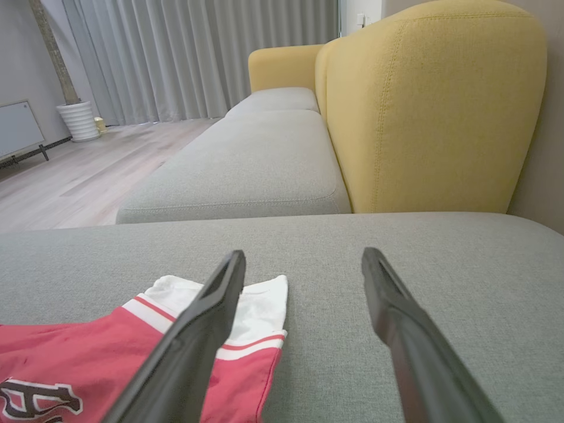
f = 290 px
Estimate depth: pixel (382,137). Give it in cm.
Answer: around 53.1 centimeters
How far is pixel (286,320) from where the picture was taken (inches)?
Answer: around 10.9 inches
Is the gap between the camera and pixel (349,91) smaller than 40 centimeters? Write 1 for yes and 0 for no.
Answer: 0
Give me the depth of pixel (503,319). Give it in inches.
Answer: around 10.0 inches
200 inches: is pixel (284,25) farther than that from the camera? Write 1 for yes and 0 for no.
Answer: 0
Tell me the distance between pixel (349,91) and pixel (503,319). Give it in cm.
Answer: around 63.7 centimeters
